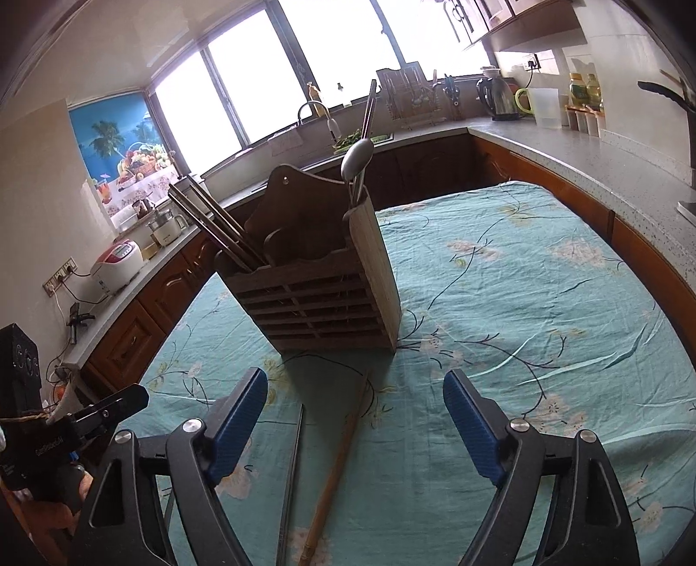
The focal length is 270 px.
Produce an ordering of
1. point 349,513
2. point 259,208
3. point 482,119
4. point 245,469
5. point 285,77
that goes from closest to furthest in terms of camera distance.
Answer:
point 349,513 → point 245,469 → point 259,208 → point 482,119 → point 285,77

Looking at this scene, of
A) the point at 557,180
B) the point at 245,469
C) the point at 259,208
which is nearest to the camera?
the point at 245,469

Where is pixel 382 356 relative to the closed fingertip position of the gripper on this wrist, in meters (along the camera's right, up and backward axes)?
(0.025, -0.017, -0.111)

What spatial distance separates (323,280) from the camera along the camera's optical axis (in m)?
0.20

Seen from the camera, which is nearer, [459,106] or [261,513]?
[261,513]

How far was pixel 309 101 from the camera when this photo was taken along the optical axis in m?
1.25

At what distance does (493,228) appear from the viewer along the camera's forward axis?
33.2 cm

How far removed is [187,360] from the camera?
34.7 cm

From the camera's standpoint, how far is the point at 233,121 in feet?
4.91

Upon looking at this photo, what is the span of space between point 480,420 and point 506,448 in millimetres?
14

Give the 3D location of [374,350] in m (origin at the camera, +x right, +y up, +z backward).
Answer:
(0.020, -0.049, -0.248)

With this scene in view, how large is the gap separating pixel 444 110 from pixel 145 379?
1635 mm

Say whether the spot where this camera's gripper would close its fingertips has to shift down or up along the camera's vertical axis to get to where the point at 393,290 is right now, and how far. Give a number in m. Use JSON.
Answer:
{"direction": "up", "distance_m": 0.044}

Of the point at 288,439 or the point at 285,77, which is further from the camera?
the point at 285,77

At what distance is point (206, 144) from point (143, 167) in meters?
0.55

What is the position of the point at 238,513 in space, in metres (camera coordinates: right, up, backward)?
(-0.095, -0.178, -0.152)

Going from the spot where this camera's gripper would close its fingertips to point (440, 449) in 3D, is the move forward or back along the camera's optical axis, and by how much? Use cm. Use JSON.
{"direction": "forward", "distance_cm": 2.7}

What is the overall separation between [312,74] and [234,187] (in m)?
0.98

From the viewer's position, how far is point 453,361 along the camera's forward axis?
0.21 meters

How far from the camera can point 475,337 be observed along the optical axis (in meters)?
0.21

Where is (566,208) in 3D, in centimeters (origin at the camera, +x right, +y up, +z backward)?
(34.0, 14.3, -30.9)

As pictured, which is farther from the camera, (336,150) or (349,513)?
(336,150)

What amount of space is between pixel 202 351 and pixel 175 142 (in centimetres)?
221.5

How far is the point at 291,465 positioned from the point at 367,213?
0.688 ft

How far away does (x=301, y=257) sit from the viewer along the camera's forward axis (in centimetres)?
21.9

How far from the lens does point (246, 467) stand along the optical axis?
0.19 m

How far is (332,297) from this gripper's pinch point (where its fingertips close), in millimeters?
93
